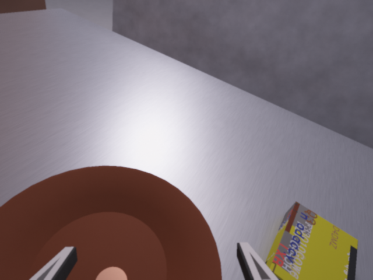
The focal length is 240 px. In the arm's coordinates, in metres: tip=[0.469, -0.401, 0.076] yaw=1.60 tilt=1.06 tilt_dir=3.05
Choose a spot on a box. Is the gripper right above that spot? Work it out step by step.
Box: at (311, 248)
Going straight down, the gripper lands at: (150, 274)
Gap right in the image ≈ 0.117 m
Gap up in the image ≈ 0.017 m
Image right, in the arm's axes = (cos(yaw), sin(yaw)) = (cos(1.60), sin(1.60)) = (-0.029, 1.000)
Image up, in the arm's axes = (-sin(yaw), cos(yaw)) = (-1.000, -0.029)
Move = gap right × image right + gap up × image up = 0.117 × (-0.029, 1.000) + 0.017 × (-1.000, -0.029) = (-0.020, 0.117) m
Goal = tip + move = (0.469, -0.401) + (-0.020, 0.117) = (0.449, -0.284) m
Distance to move = √((-0.020)² + 0.117²) = 0.119 m
Lined up (within 0.02 m)? 0.119 ≥ 0.02, so no
